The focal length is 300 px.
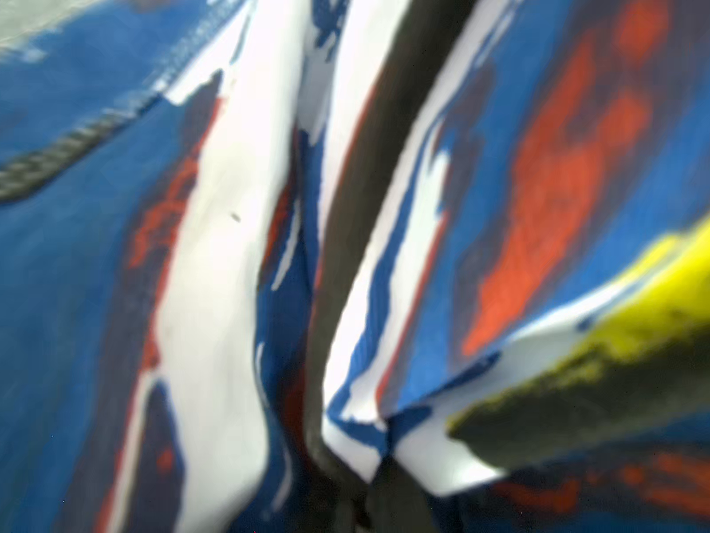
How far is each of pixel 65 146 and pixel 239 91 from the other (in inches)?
1.34

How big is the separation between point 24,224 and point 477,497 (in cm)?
8.8

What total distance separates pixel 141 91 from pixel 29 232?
0.111 ft

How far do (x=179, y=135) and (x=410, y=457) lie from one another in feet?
0.24

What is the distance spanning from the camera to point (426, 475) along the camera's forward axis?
71mm

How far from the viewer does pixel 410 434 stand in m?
0.05

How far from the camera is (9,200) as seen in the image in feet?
0.17

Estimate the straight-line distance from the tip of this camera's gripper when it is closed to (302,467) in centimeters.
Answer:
4.1

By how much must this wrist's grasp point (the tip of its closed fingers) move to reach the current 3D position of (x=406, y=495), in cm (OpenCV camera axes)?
(0.8, -1.1, -4.3)

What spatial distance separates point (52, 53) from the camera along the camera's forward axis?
0.06 meters

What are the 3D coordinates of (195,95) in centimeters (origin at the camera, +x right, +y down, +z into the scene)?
(-3.4, -3.4, 6.3)

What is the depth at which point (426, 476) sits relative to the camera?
0.07 m

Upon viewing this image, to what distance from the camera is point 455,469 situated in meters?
0.05

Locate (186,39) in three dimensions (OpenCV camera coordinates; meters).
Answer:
(-0.039, -0.049, 0.067)

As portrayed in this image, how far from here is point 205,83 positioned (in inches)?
2.49

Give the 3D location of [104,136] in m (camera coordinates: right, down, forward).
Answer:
(-0.050, -0.024, 0.059)

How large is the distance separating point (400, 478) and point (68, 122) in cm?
9.1

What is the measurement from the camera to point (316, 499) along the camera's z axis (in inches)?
2.68

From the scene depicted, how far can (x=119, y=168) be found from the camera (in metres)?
0.06
